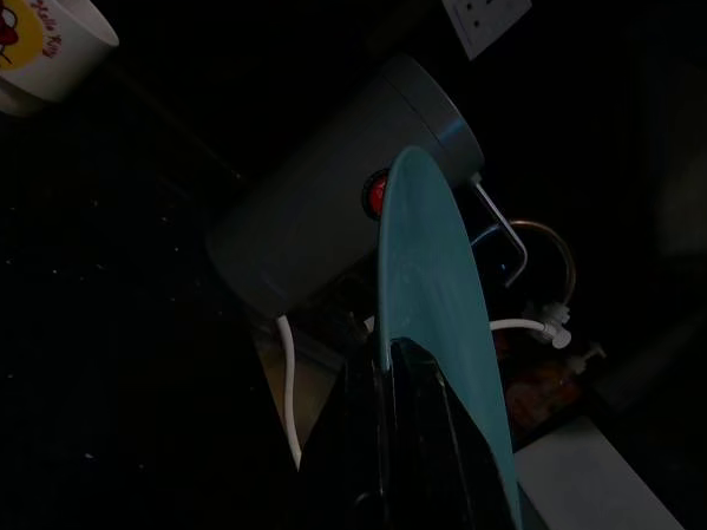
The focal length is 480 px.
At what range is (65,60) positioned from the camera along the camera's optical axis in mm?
282

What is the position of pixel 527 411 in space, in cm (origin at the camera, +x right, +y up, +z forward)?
(28.8, -24.4, 79.3)

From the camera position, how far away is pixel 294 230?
0.39 metres

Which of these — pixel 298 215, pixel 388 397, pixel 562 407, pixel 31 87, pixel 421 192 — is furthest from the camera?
pixel 562 407

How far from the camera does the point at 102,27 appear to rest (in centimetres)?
31.6

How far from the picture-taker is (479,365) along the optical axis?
244 mm

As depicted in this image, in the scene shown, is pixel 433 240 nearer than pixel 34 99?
Yes

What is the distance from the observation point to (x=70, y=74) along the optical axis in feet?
0.96

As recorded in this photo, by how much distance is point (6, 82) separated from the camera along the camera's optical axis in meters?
0.28

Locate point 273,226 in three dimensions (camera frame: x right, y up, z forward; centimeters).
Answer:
(-6.7, 3.2, 39.5)

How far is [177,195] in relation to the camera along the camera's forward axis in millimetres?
446

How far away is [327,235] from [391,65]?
0.15m

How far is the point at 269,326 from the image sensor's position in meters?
0.48

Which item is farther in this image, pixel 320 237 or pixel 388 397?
pixel 320 237

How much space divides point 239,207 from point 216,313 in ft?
0.34

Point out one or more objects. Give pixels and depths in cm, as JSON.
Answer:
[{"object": "plate", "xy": [433, 301], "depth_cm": 21.4}]

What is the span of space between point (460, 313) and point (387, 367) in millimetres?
150

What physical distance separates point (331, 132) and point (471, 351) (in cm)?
22.9
